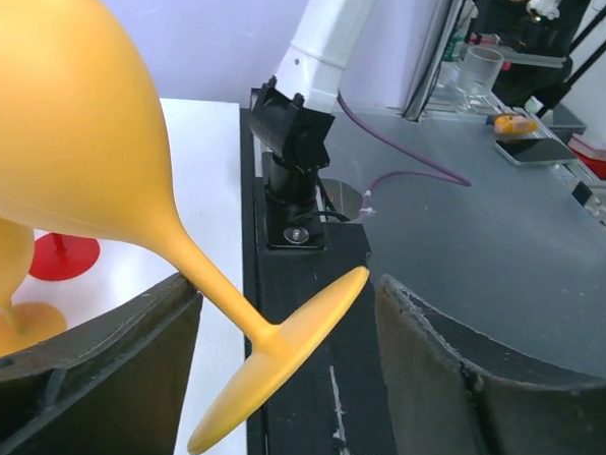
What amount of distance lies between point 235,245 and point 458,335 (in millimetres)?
442

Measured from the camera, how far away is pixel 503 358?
3.09 inches

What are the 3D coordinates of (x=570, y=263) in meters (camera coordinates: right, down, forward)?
(0.356, 0.047, 0.586)

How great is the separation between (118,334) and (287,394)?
326 mm

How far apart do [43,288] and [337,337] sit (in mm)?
298

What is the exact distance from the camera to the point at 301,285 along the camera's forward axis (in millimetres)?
485

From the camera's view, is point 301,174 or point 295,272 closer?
point 295,272

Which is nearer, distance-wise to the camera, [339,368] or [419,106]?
[339,368]

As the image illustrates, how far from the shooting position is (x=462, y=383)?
6.7 cm

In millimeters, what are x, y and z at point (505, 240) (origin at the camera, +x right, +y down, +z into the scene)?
(276, 18, 600)

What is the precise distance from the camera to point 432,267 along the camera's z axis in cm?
53.8

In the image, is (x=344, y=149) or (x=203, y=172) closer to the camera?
(x=203, y=172)

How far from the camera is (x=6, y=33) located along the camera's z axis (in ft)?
0.344

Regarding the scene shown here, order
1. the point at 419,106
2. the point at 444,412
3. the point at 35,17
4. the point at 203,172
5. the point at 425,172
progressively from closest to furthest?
the point at 444,412
the point at 35,17
the point at 203,172
the point at 425,172
the point at 419,106

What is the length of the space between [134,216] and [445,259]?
483 millimetres

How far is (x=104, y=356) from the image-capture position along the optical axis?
3.17 inches

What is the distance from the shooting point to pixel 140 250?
1.612 ft

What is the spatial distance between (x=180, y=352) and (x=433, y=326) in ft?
0.238

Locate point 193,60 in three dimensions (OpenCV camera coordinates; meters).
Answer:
(-0.189, -0.288, 0.759)

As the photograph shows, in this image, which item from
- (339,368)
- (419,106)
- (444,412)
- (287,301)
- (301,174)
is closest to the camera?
(444,412)

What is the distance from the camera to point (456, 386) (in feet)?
0.227

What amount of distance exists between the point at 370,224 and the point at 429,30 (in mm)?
381

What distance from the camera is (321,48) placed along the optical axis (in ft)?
1.441
